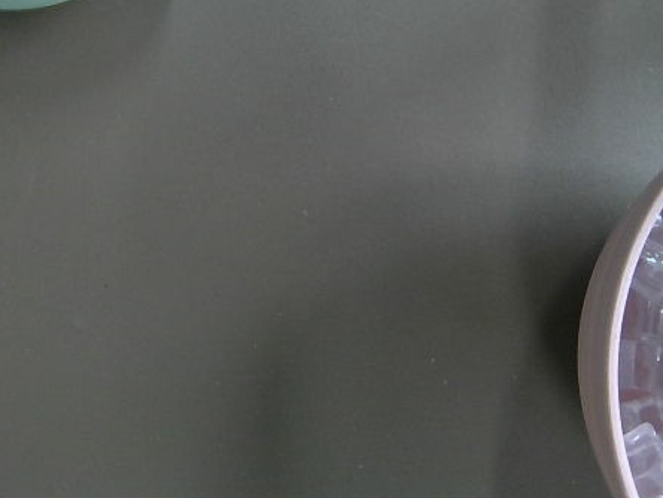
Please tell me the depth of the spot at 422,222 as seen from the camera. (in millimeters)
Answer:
The camera is 302 mm from the spot at 422,222.
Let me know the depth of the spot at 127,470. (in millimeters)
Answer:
The spot at 127,470 sits about 292 mm away.
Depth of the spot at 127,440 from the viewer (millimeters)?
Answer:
I'd estimate 292 mm.
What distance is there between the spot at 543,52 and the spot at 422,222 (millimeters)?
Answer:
I'd say 97 mm.
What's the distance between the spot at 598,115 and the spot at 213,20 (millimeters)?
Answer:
Approximately 179 mm.
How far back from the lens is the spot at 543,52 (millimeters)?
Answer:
The depth is 308 mm.
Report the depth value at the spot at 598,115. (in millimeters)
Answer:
Estimated at 308 mm.
